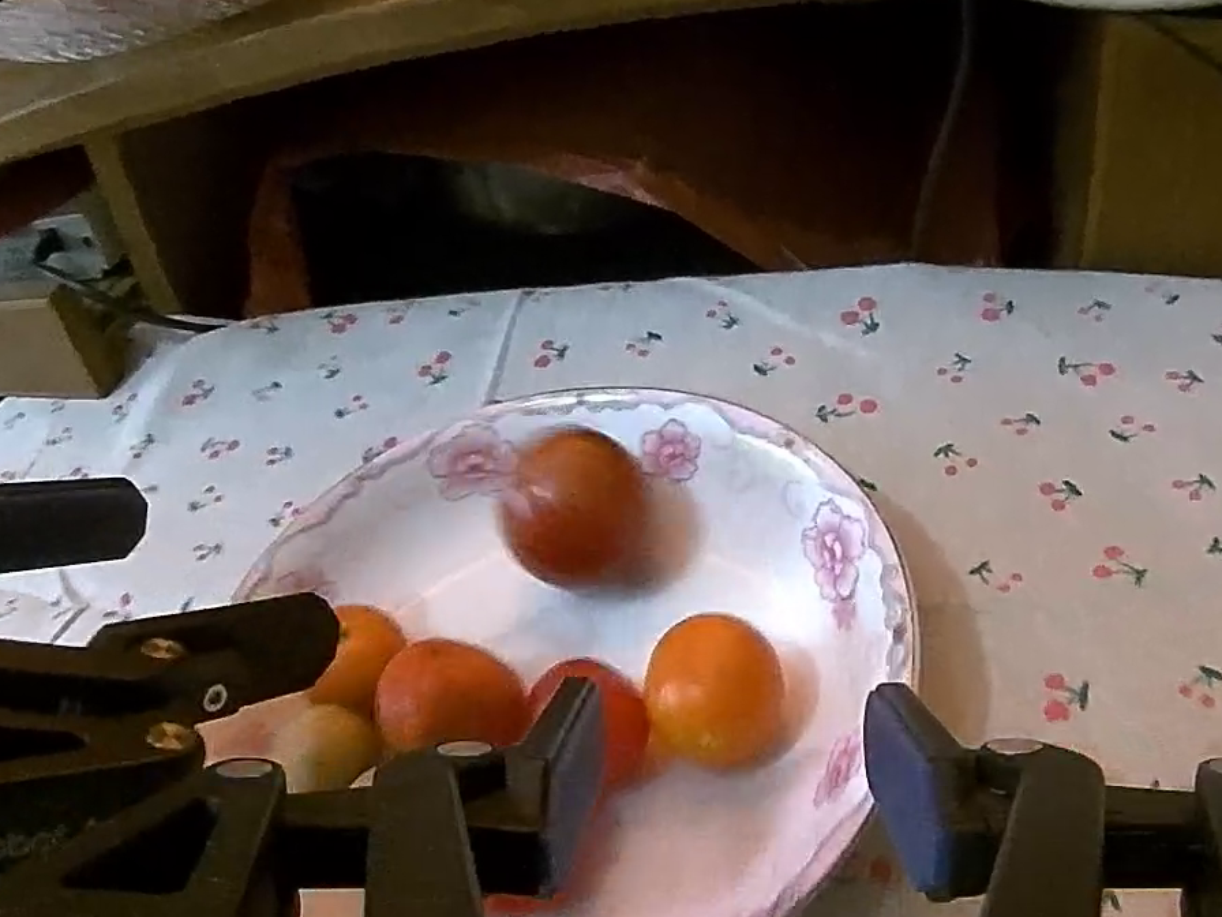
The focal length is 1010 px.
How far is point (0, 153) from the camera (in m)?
0.329
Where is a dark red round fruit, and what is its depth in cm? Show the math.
Location: (577, 504)
Edges: (572, 426), (576, 584)
Apparent span = √((576 − 572)² + (584 − 426)²) = 158 px
True span ≈ 4.1 cm
Depth = focal length × true span / apparent span = 1010 × 4.1 / 158 = 26.2 cm
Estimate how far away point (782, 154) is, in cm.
42.2
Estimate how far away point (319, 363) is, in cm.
38.3
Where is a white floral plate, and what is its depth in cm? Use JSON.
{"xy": [866, 577], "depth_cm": 23.5}
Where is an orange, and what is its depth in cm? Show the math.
Location: (716, 691)
Edges: (718, 772), (733, 615)
Apparent span = √((733 − 718)² + (772 − 615)²) = 158 px
True span ≈ 3.5 cm
Depth = focal length × true span / apparent span = 1010 × 3.5 / 158 = 22.4 cm
